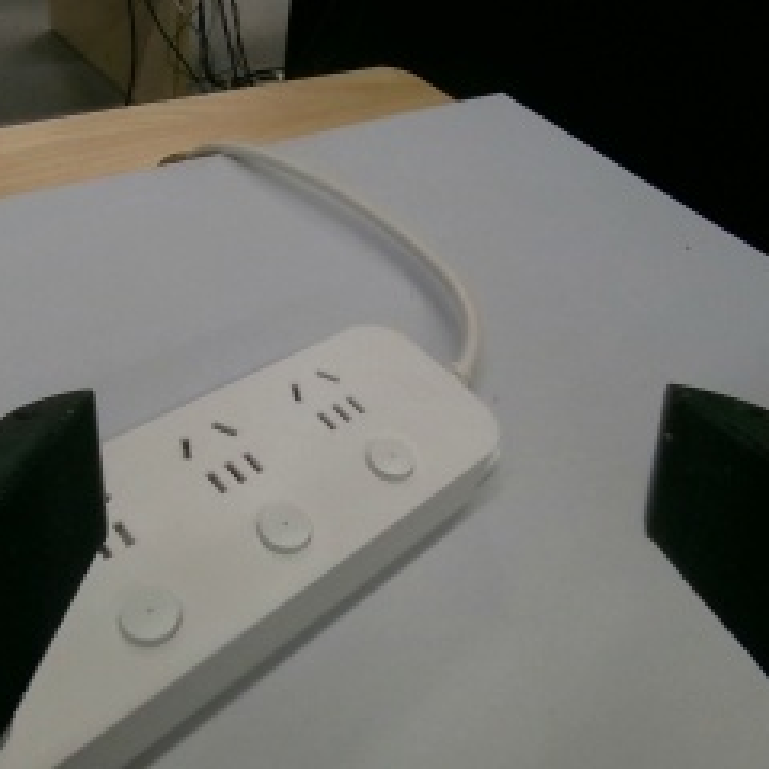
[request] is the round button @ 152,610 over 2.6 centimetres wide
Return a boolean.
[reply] false
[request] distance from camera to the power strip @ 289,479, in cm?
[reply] approx. 19.8 centimetres
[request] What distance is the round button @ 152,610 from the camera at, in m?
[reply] approx. 0.163 metres
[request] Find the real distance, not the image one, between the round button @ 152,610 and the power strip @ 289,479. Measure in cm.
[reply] approx. 5.4 centimetres
